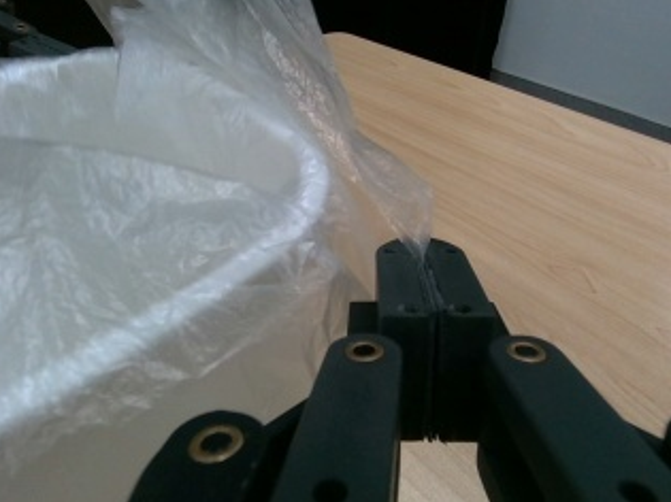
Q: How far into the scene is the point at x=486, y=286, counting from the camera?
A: 10.9 inches.
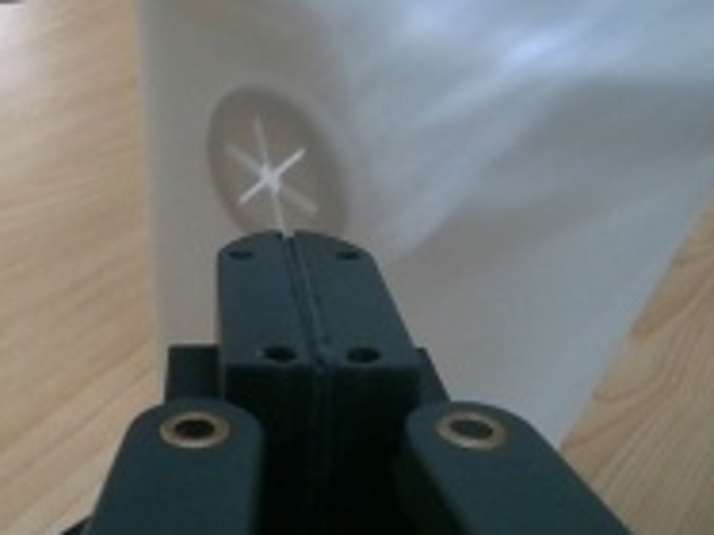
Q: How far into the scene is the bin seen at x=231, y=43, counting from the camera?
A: 5.5 inches.
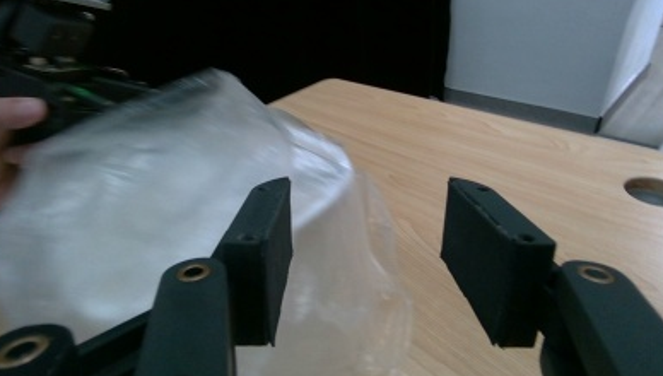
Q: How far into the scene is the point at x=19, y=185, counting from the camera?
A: 11.3 inches.
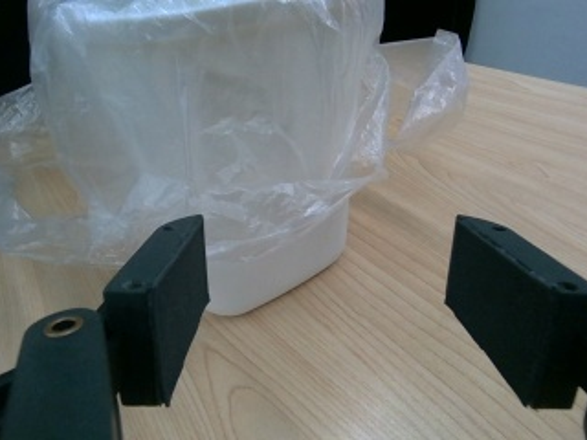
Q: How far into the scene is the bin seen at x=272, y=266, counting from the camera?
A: 8.5 inches.
